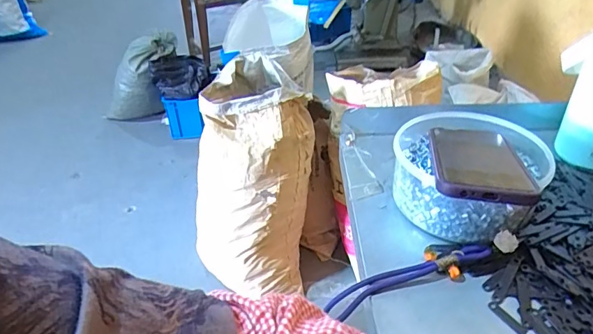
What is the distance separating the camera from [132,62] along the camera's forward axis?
224.3 cm

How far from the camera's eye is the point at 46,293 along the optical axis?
0.654 ft

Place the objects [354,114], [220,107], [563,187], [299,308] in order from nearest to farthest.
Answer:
[299,308]
[563,187]
[354,114]
[220,107]

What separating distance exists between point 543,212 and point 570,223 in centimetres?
2.4

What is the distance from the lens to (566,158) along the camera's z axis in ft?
1.793

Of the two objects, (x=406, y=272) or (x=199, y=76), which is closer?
(x=406, y=272)

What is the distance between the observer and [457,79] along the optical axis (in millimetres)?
2175

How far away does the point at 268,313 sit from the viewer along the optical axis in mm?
276

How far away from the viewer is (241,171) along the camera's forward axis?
1.225 metres

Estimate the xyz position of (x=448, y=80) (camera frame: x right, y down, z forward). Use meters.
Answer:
(0.725, -0.415, 2.175)

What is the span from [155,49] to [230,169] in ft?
4.403

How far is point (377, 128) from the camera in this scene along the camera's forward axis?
61.3 centimetres

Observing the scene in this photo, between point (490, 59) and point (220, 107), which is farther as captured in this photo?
point (490, 59)

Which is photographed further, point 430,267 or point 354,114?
point 354,114

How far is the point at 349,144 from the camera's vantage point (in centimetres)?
59.7

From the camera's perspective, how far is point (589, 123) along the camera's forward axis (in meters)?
0.514

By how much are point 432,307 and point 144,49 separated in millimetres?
2384

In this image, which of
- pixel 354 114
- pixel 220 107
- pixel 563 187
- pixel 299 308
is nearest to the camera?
pixel 299 308

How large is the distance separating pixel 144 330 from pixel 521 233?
358 mm

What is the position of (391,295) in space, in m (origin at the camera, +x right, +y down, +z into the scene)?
(0.082, 0.111, 0.393)

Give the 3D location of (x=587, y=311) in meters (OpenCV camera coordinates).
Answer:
(0.232, 0.115, 0.362)

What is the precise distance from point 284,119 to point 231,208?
293 mm

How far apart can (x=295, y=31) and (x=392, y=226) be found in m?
1.654
